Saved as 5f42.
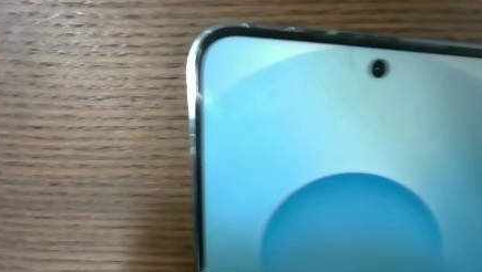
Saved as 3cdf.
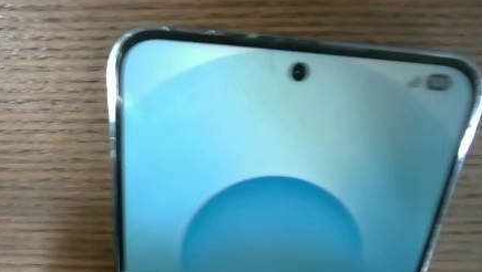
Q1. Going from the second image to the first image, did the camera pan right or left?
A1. Left.

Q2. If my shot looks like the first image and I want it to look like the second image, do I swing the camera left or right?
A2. Right.

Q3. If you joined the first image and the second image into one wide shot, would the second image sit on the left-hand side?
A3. No.

